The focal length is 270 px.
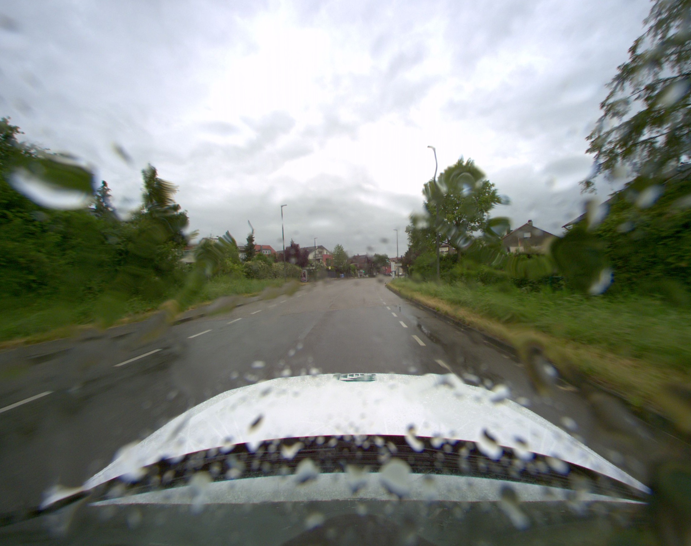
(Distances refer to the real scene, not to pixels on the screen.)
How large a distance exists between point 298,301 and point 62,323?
8978 millimetres

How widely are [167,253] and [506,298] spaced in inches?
535

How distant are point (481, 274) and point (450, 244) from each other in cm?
1047

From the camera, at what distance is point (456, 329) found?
7.30m

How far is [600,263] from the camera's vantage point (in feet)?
27.0

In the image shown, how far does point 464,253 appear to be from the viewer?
88.2 ft

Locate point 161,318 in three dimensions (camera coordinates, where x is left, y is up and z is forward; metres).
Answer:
(6.24, -1.52, 9.22)

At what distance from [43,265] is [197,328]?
204 inches

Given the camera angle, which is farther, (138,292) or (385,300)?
(385,300)

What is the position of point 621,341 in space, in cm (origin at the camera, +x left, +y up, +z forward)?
(-405, -99, 383)

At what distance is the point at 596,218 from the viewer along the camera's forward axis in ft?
27.6

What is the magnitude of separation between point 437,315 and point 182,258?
11610 millimetres

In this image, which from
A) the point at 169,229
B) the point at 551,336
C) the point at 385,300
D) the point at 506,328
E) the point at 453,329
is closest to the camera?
the point at 551,336

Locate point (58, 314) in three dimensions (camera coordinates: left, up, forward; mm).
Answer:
(7675, -1098, 7325)

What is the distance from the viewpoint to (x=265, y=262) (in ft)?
101

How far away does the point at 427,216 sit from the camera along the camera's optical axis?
23.9 m

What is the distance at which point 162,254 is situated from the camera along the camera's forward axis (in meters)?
12.4

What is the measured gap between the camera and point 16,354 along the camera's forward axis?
16.7 feet

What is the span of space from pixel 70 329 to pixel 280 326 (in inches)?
209

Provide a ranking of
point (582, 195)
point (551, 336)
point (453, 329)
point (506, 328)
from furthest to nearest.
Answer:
point (582, 195) → point (453, 329) → point (506, 328) → point (551, 336)

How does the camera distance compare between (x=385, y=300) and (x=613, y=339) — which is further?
(x=385, y=300)

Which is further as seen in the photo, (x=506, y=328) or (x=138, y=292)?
(x=138, y=292)

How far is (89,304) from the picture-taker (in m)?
9.12
